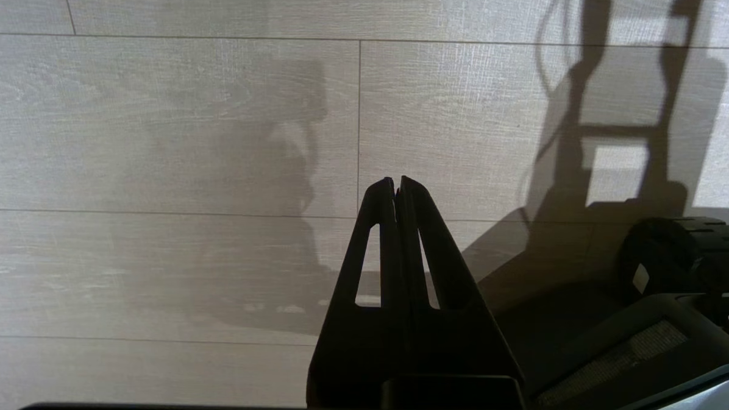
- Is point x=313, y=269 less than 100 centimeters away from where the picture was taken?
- yes
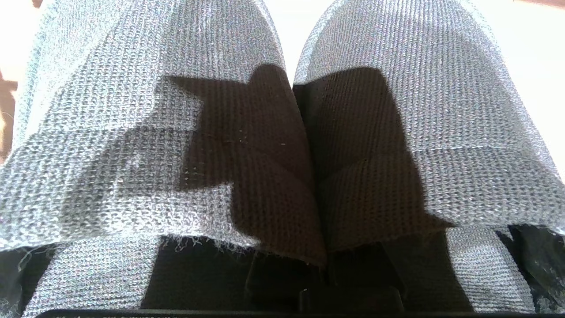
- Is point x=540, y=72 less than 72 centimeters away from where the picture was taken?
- yes
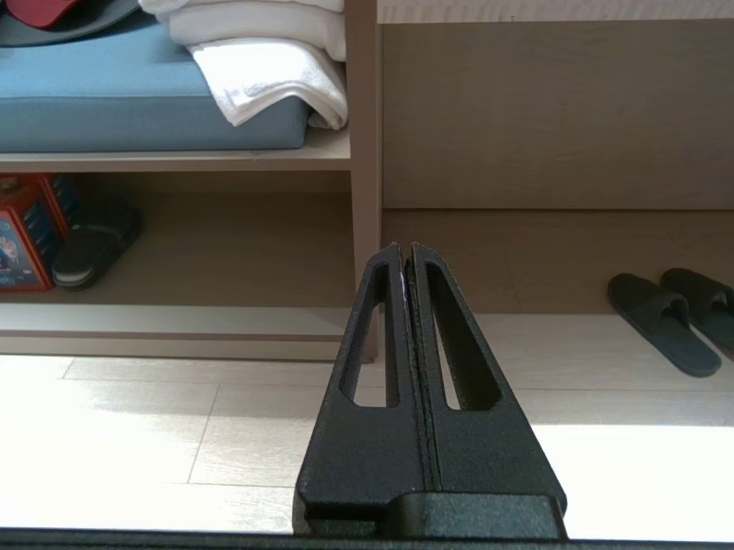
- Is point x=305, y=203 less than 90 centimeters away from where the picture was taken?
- no
